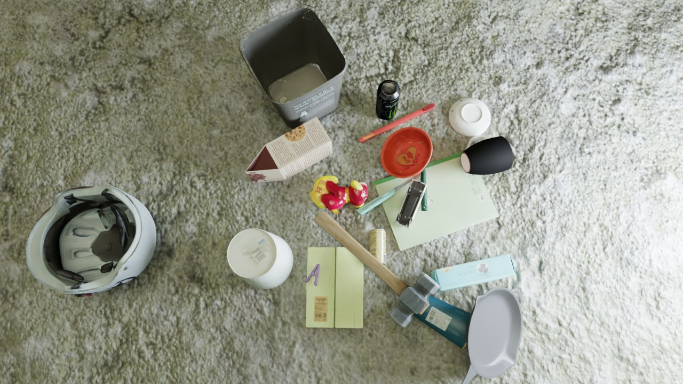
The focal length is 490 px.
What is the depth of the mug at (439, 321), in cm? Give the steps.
Endpoints: (417, 314), (464, 346)
True size ≈ 12.8 cm
Size in the image = √((464 − 417)² + (346 − 314)²) = 57 px
Distance from the camera = focal length × true size ÷ size in the image = 490 × 12.8 ÷ 57 = 110.0 cm
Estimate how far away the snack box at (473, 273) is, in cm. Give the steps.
Endpoints: (434, 280), (513, 262)
True size ≈ 18.2 cm
Size in the image = √((513 − 434)² + (280 − 262)²) = 81 px
Distance from the camera = focal length × true size ÷ size in the image = 490 × 18.2 ÷ 81 = 110.1 cm
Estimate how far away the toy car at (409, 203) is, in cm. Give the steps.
Endpoints: (420, 181), (402, 225)
True size ≈ 11.1 cm
Size in the image = √((420 − 402)² + (225 − 181)²) = 48 px
Distance from the camera = focal length × true size ÷ size in the image = 490 × 11.1 ÷ 48 = 113.3 cm
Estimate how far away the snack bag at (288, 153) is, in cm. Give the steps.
Endpoints: (248, 176), (327, 133)
True size ≈ 21.4 cm
Size in the image = √((327 − 248)² + (176 − 133)²) = 90 px
Distance from the camera = focal length × true size ÷ size in the image = 490 × 21.4 ÷ 90 = 116.5 cm
